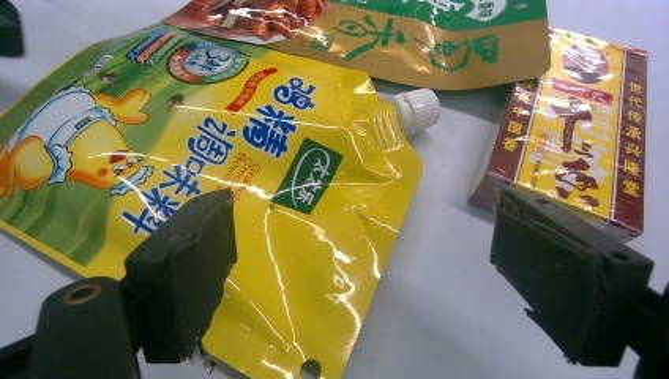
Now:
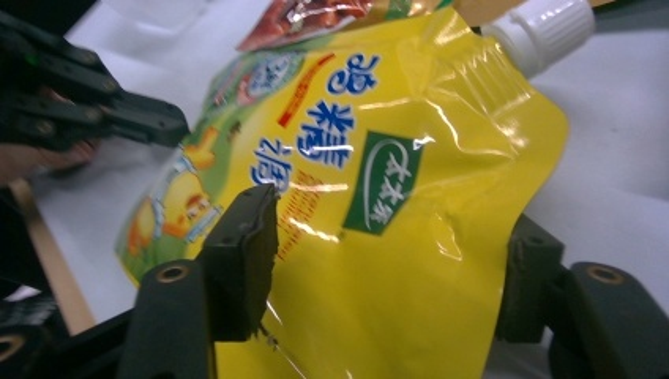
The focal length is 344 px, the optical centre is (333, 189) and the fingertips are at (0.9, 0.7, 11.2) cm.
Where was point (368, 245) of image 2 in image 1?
[294, 218]
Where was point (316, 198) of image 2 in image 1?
[250, 175]
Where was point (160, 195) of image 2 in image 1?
[62, 138]
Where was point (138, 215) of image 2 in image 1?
[14, 151]
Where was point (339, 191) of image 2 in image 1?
[272, 174]
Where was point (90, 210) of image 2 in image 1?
out of view
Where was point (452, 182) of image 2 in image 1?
[355, 185]
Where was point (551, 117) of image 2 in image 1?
[414, 162]
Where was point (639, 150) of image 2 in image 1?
[454, 180]
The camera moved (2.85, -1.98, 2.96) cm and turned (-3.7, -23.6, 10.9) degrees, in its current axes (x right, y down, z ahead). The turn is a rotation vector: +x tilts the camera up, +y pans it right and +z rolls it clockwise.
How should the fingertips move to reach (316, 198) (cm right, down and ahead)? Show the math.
In image 1: (250, 175)
Lens distortion: small
Corrected for the turn = (250, 175) rotated by (3.7, 23.6, -10.9) degrees = (390, 155)
Shift in x = 390 - 316 = 74 px
Pixels from centre = 390 - 333 = 57 px
Depth = (focal length * move right - pixels from centre * move ahead) / shift = (344 * 2.85 - 57 * 2.96) / 74 = (980.4 - 168.72) / 74 = 811.68 / 74 = 11.0 cm
Right of the camera = (x - centre x) * depth / focal length = (316 - 333) * 11.0 / 344 = -0.5 cm
Down from the camera = (y - centre y) * depth / focal length = (198 - 189) * 11.0 / 344 = 0.3 cm
Offset = (right, down, depth) - fingertips = (-0.5, 0.3, 11.0) - (0.9, 0.7, 11.2) = (-1.4, -0.4, -0.2) cm
Would the fingertips close on that exact spot? yes
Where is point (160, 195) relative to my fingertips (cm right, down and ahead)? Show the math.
In image 1: (62, 138)
Lens distortion: small
Corrected for the turn = (62, 138) rotated by (3.7, 23.6, -10.9) degrees = (236, 158)
Shift in x = 236 - 160 = 76 px
Pixels from centre = 236 - 333 = -97 px
Depth = (focal length * move right - pixels from centre * move ahead) / shift = (344 * 2.85 - (-97) * 2.96) / 76 = (980.4 - (-287.12)) / 76 = 1267.52 / 76 = 16.7 cm
Right of the camera = (x - centre x) * depth / focal length = (160 - 333) * 16.7 / 344 = -8.4 cm
Down from the camera = (y - centre y) * depth / focal length = (195 - 189) * 16.7 / 344 = 0.3 cm
Offset = (right, down, depth) - fingertips = (-8.4, 0.3, 16.7) - (0.9, 0.7, 11.2) = (-9.3, -0.4, 5.5) cm
Would the fingertips close on that exact spot? no
